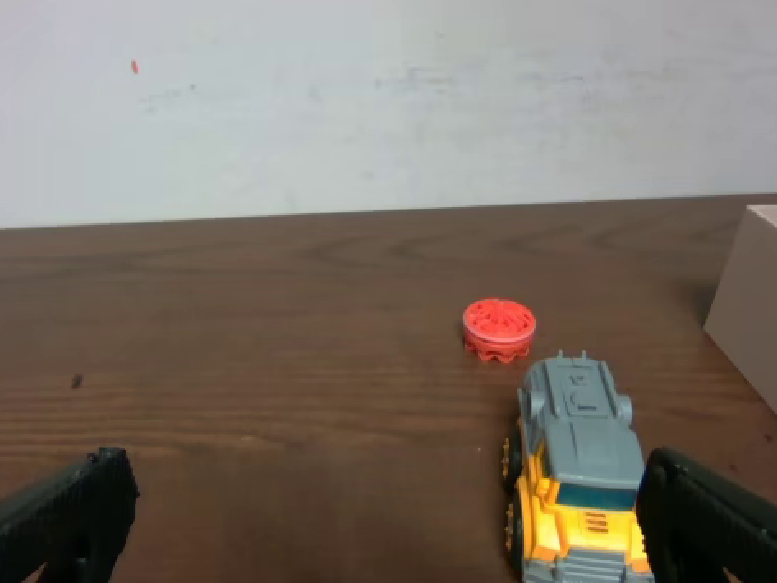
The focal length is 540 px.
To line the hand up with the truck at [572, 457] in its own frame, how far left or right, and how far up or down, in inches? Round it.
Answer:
right by 3 inches and down by 4 inches
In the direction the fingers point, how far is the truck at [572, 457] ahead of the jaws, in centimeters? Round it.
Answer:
around 10 centimeters
